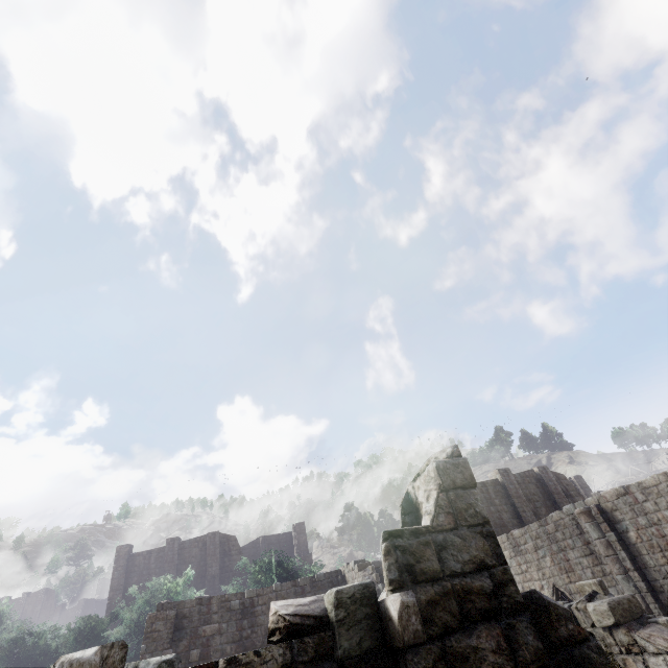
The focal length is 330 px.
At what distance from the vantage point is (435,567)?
3062mm

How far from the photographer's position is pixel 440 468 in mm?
3766

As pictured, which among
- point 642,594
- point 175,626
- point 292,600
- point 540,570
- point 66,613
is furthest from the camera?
point 66,613

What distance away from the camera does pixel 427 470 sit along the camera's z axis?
12.8 feet

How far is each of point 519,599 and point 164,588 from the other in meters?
35.3

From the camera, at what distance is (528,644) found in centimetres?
286

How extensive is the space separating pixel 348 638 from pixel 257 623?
65.1 ft

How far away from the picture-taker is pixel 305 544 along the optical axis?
42.2 metres

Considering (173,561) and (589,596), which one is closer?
(589,596)

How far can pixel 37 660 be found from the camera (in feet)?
78.7

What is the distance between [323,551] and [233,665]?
88.0 meters

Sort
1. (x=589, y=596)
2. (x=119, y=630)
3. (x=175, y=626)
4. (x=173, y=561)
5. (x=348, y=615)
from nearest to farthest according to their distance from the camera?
(x=348, y=615), (x=589, y=596), (x=175, y=626), (x=119, y=630), (x=173, y=561)

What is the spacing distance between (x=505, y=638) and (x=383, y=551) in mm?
1191

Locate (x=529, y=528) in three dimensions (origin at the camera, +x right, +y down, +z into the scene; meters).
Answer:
(11.05, 10.99, 18.86)

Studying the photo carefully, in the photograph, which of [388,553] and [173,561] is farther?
[173,561]

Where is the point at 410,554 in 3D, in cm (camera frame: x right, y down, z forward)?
(71, 203, 307)

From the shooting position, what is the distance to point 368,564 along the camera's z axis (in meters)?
17.7

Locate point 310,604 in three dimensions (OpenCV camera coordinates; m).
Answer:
(-0.21, 2.41, 2.97)

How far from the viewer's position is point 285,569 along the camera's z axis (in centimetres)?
3044

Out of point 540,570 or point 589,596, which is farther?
point 540,570

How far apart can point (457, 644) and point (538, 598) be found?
1.54m

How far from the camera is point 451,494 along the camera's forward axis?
11.8 ft

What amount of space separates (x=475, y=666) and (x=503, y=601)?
23.6 inches
